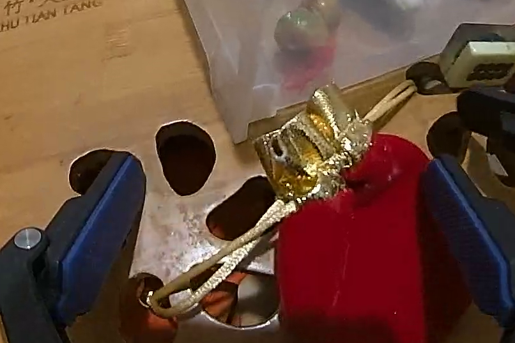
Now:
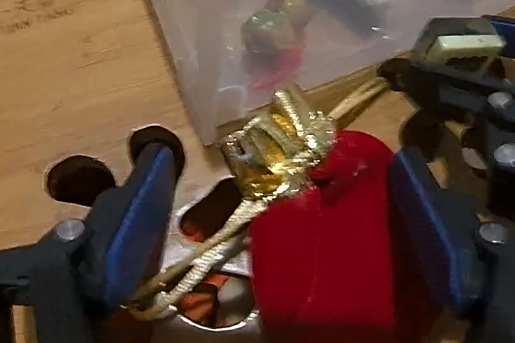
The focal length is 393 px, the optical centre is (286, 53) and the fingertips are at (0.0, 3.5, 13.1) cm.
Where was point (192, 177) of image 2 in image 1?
[221, 174]
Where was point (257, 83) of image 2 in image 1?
[290, 82]
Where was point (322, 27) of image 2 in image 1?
[352, 28]
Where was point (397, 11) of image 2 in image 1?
[425, 15]
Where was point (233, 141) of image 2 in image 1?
[269, 140]
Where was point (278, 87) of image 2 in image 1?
[313, 87]
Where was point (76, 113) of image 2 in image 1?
[100, 106]
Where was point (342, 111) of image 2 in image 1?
[377, 114]
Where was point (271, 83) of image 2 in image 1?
[303, 82]
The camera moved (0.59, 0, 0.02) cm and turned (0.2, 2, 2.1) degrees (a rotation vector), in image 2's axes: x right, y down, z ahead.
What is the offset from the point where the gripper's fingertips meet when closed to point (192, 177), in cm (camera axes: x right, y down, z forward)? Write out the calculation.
In image 1: (221, 174)
Lens distortion: too large to triangulate
Depth ~ 12.0 cm
Right of the camera ~ -3.0 cm
Down from the camera ~ 4.0 cm
From the fingertips = (right, down, depth) - fingertips = (-3.0, 4.0, 12.0) - (0.0, 3.5, 13.1) = (-3.0, 0.5, -1.1) cm
Between the fingers? maybe
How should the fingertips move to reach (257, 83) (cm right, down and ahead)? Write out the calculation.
In image 1: (290, 82)
Lens distortion: small
Without the rotation = (290, 82) rotated by (-0.2, -2, -2.1) degrees = (277, 83)
Disparity in x = 277 - 257 = 20 px
Pixels from centre = 277 - 286 = -9 px
Depth = (focal length * move right - pixels from centre * move ahead) / disparity = (393 * 0.59 - (-9) * 0.02) / 20 = (231.87 - (-0.18)) / 20 = 232.05 / 20 = 11.6 cm
Right of the camera = (x - centre x) * depth / focal length = (257 - 286) * 11.6 / 393 = -0.9 cm
Down from the camera = (y - centre y) * depth / focal length = (83 - 53) * 11.6 / 393 = 0.9 cm
From the fingertips = (right, down, depth) - fingertips = (-0.9, 0.9, 11.6) - (0.0, 3.5, 13.1) = (-0.9, -2.6, -1.5) cm
Between the fingers? no
